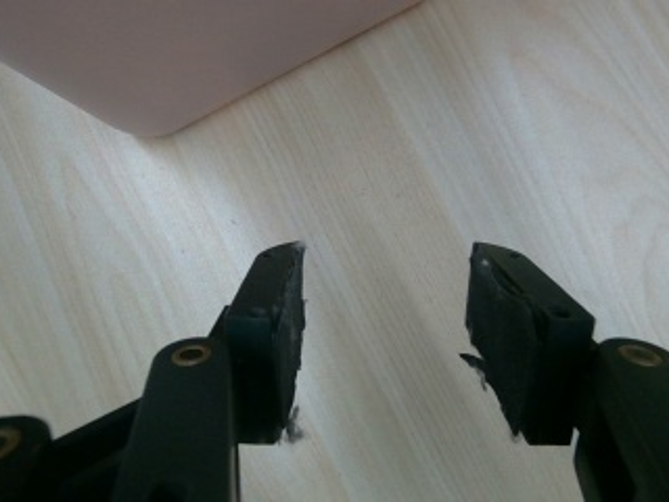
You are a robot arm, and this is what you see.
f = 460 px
The depth of the spot at <95, 172> is 0.179 metres.
The depth of the spot at <126, 337> is 0.175 metres.
The depth of the spot at <237, 97> is 0.172 metres.
The depth of the spot at <642, 224> is 0.167 metres.
The depth of the spot at <611, 249> is 0.167 metres.
The depth of the spot at <559, 344> is 0.070 metres.
The camera depth at the spot at <32, 381> is 0.176 metres.
